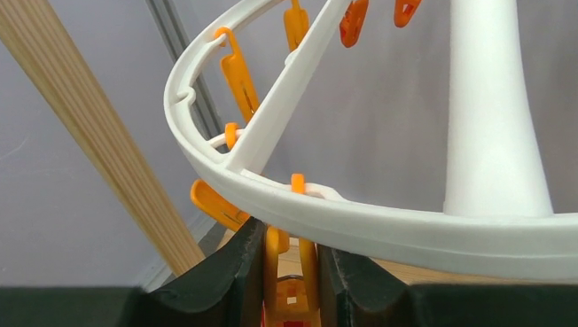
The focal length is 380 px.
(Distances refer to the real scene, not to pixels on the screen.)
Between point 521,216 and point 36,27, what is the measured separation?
1.196 feet

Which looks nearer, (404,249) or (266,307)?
(404,249)

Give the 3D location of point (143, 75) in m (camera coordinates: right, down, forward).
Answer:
(-0.244, -0.147, 0.655)

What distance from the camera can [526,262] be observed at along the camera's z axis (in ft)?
0.265

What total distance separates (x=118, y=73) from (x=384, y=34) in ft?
1.355

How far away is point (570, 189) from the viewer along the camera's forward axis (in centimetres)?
47.4

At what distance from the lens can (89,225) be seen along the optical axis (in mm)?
629

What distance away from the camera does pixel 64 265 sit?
1.991 feet

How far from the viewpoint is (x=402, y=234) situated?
0.301 feet

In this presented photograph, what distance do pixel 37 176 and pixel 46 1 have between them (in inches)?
12.54

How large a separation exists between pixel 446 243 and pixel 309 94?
21.46 inches

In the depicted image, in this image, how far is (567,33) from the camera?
1.228ft

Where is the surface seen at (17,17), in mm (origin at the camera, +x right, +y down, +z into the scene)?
(-209, -112, 302)

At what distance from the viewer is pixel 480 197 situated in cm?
9.7

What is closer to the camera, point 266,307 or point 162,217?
point 266,307

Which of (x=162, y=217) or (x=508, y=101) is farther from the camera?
(x=162, y=217)

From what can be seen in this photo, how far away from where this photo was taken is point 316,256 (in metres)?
0.118
